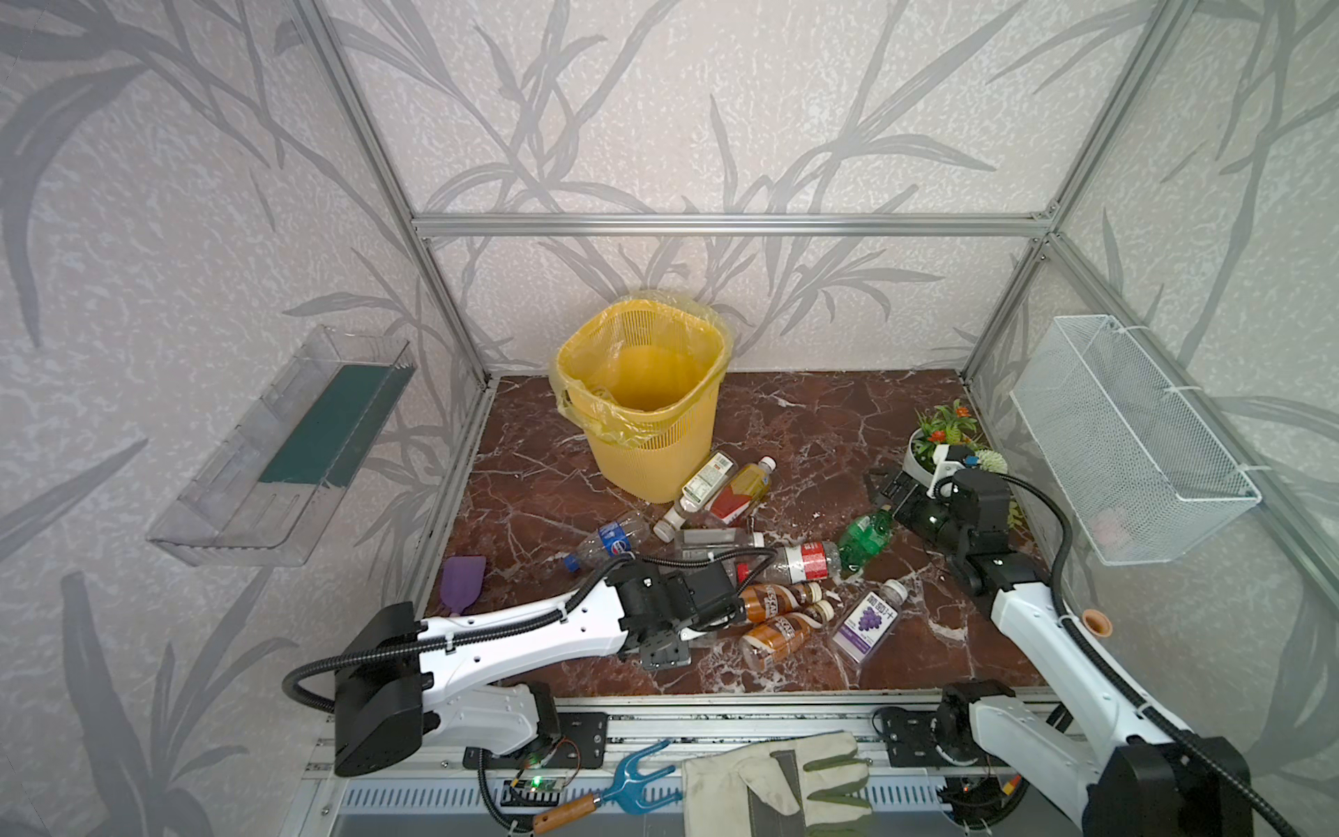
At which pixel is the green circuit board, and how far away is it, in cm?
(549, 789), 71.5 cm
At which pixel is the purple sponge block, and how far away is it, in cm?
(460, 575), 91.2 cm
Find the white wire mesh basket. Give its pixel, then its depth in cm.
(1148, 471), 63.3 cm
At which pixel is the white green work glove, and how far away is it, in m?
(791, 784), 0.707 m
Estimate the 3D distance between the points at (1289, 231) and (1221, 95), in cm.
22.1
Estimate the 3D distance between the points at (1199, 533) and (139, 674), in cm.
122.5
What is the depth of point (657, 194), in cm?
93.6
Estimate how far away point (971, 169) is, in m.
0.91
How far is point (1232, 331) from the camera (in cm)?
66.1
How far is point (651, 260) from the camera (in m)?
1.04
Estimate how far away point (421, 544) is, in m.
1.01
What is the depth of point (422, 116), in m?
0.83
